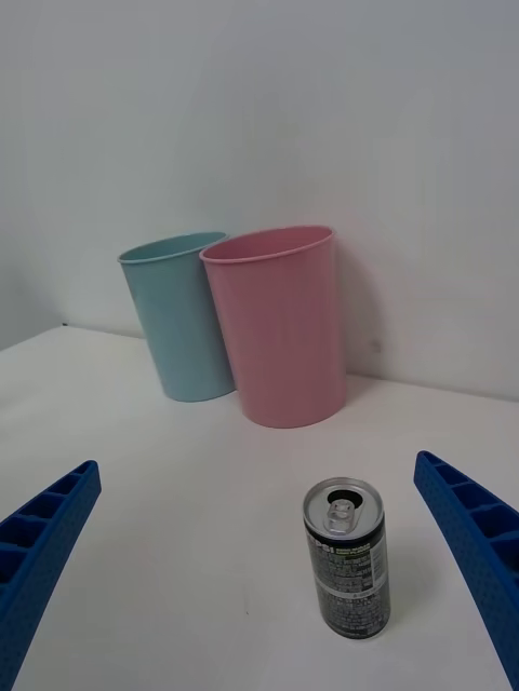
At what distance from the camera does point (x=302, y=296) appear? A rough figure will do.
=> About 47 centimetres.
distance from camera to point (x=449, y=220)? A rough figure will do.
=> About 46 centimetres.
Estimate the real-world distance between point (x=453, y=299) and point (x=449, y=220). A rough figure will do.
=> About 9 centimetres.
